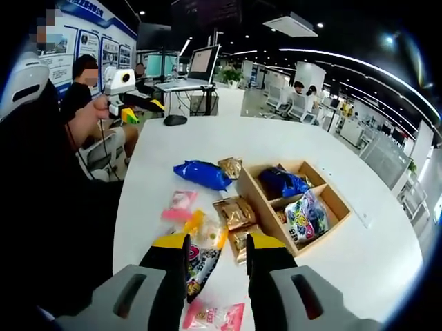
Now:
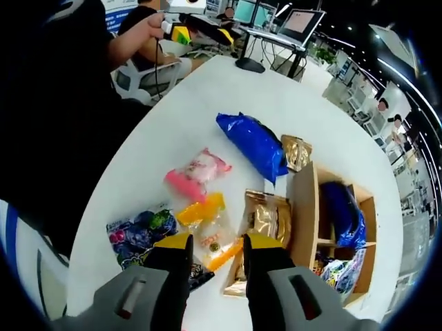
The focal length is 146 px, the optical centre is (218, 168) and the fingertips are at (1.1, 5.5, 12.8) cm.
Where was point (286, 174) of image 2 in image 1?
[231, 183]
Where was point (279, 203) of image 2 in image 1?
[236, 200]
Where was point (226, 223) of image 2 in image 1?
[211, 221]
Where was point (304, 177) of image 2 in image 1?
[243, 179]
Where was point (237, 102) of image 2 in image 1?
[178, 153]
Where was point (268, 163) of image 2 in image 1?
[216, 181]
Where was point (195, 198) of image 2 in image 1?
[186, 217]
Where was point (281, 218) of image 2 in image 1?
[241, 205]
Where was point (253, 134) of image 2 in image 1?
[199, 169]
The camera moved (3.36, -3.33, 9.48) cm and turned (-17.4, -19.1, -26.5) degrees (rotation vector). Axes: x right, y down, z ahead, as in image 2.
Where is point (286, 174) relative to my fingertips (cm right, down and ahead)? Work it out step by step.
Same point in image 1: (231, 183)
Lens distortion: small
Without the rotation = (231, 183) rotated by (17.4, 19.1, 26.5) degrees = (284, 156)
Disparity in y = 156 - 174 = -18 px
Pixels from centre = 156 - 168 = -12 px
Depth = (focal length * move down - pixels from centre * move ahead) / disparity = (146 * (-3.33) - (-12) * 9.48) / (-18) = (-486.18 - (-113.76)) / (-18) = -372.42 / (-18) = 20.7 cm
Right of the camera ~ 10.5 cm
Down from the camera ~ 1.0 cm
Offset = (right, down, depth) - fingertips = (10.5, 1.0, 20.7) - (1.1, 5.5, 12.8) = (9.4, -4.5, 7.9) cm
Between the fingers? no
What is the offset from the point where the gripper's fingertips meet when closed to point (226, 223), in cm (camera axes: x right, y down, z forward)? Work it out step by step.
Same point in image 1: (211, 221)
Lens distortion: small
Without the rotation = (211, 221) rotated by (17.4, 19.1, 26.5) degrees = (246, 179)
Disparity in y = 179 - 223 = -44 px
Pixels from centre = 179 - 168 = 11 px
Depth = (focal length * move down - pixels from centre * move ahead) / disparity = (146 * (-3.33) - 11 * 9.48) / (-44) = (-486.18 - 104.28) / (-44) = -590.46 / (-44) = 13.4 cm
Right of the camera ~ 0.8 cm
Down from the camera ~ 5.4 cm
Offset = (right, down, depth) - fingertips = (0.8, 5.4, 13.4) - (1.1, 5.5, 12.8) = (-0.3, -0.1, 0.6) cm
Between the fingers? maybe
